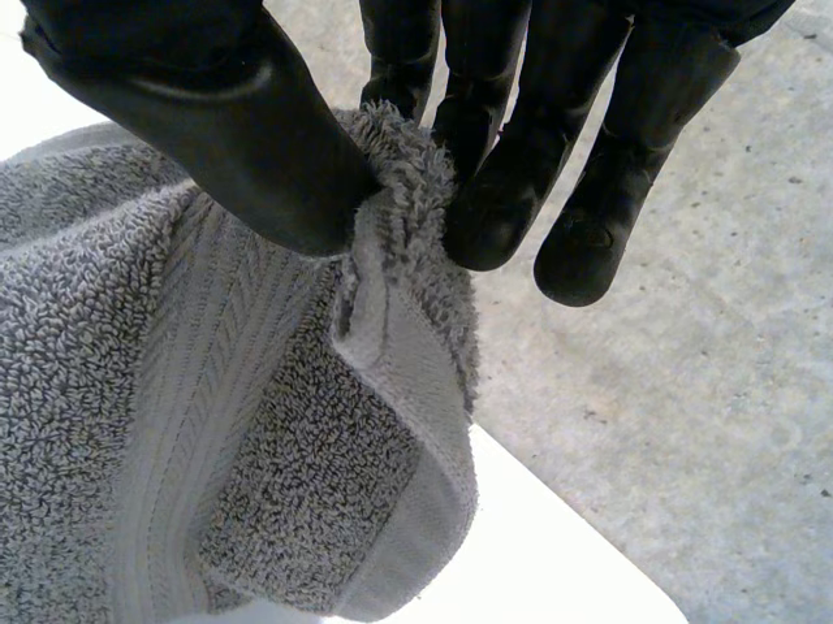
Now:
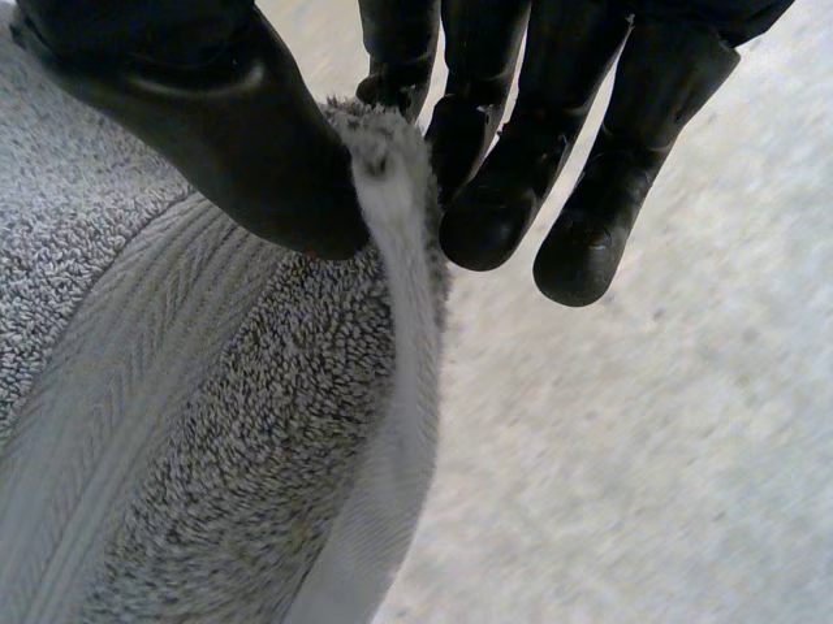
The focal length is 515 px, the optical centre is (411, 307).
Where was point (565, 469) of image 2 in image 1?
[765, 246]
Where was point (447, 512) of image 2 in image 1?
[628, 310]
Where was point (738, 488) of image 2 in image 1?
out of view
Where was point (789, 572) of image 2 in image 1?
out of view
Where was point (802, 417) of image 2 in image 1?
out of view
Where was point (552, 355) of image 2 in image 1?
[740, 119]
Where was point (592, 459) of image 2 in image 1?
[800, 229]
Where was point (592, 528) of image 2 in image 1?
[803, 304]
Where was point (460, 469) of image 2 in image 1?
[638, 264]
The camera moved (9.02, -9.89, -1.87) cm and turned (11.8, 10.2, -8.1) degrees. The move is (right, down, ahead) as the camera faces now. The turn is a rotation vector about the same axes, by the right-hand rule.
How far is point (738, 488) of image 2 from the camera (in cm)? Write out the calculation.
In image 1: out of view, so can't triangulate
Depth by eye ≈ 58.7 cm
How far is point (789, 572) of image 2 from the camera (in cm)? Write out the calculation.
In image 1: out of view, so can't triangulate
Depth by eye ≈ 56.8 cm
